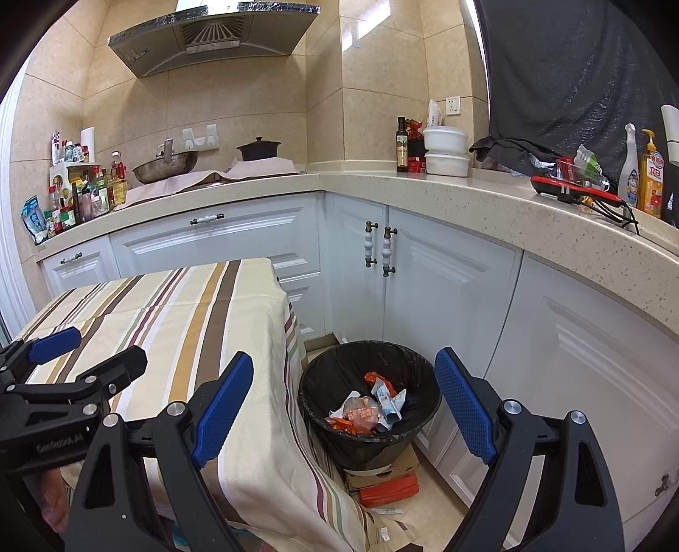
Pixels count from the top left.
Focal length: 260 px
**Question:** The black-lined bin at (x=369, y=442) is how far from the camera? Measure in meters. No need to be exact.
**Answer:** approximately 0.34 m

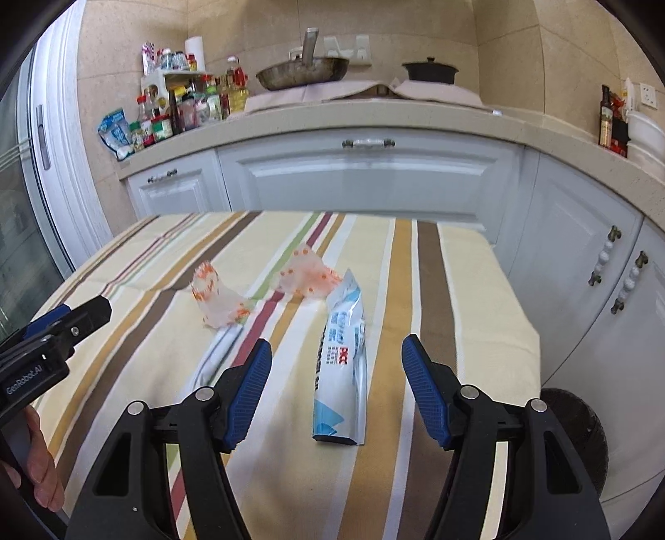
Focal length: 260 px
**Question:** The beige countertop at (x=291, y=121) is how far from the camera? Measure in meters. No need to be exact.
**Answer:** approximately 0.49 m

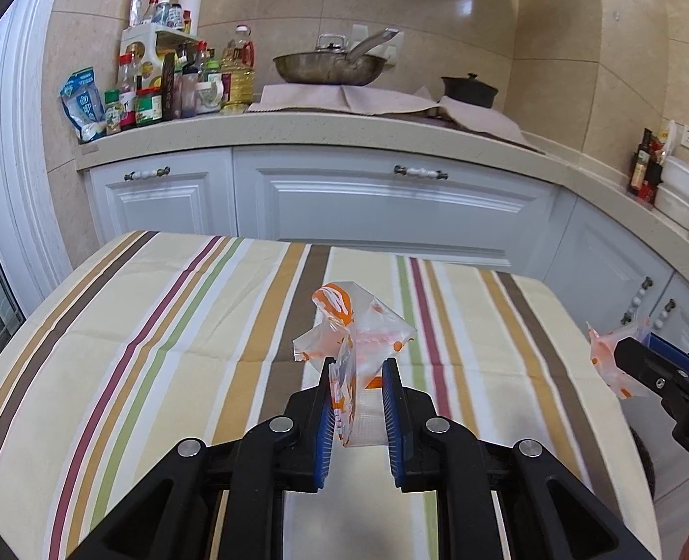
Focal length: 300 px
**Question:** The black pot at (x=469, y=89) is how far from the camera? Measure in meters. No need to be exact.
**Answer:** approximately 0.71 m

